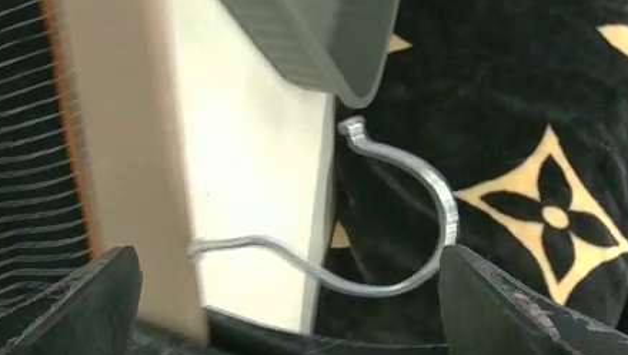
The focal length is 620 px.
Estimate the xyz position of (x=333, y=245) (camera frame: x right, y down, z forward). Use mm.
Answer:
(18, 67, 606)

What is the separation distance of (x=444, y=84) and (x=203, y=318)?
0.417 meters

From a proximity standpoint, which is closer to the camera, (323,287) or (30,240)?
(30,240)

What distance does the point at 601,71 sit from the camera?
1.834ft

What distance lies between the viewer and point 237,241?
1.504 feet

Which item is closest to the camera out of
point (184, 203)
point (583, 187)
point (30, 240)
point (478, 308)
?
point (478, 308)

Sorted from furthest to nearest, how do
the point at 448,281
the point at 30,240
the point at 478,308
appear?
the point at 30,240 → the point at 448,281 → the point at 478,308

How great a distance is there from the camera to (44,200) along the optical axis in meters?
0.187

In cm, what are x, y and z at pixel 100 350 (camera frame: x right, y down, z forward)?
(-4.1, 3.3, 11.6)

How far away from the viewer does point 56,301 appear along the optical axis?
10.6 centimetres

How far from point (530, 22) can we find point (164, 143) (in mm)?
482

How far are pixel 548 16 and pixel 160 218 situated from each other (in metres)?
0.494

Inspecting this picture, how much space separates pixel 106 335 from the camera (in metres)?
0.120

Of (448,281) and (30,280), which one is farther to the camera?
(30,280)

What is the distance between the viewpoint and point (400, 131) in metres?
0.564

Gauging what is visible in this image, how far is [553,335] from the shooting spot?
91mm

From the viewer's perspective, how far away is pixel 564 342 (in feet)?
0.289

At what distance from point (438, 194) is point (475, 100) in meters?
0.090

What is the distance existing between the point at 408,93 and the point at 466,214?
0.393ft

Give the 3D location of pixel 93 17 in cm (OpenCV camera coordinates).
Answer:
(-5.6, -4.1, 15.6)

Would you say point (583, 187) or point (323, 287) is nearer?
point (583, 187)

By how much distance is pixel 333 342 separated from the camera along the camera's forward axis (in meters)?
0.205

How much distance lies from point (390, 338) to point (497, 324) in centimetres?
46.1
